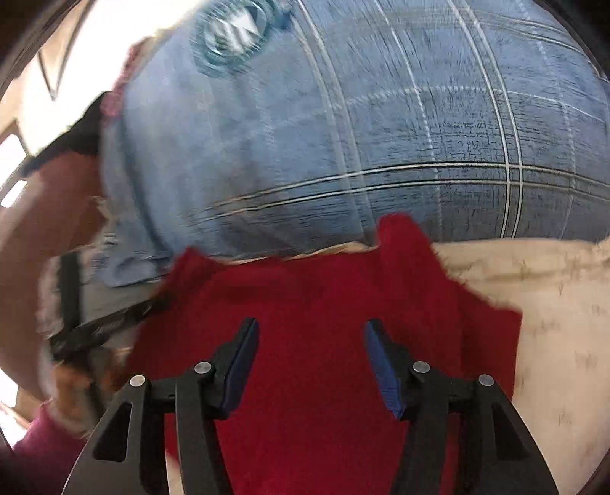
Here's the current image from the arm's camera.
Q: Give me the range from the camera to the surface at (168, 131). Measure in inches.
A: 10.6 in
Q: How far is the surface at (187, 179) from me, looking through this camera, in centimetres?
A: 29.3 cm
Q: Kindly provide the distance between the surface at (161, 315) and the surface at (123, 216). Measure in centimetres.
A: 35.6 cm
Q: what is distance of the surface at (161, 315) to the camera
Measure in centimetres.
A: 24.1 cm
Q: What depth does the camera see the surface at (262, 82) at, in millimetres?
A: 192 mm
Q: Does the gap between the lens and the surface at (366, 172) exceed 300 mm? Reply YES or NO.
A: NO
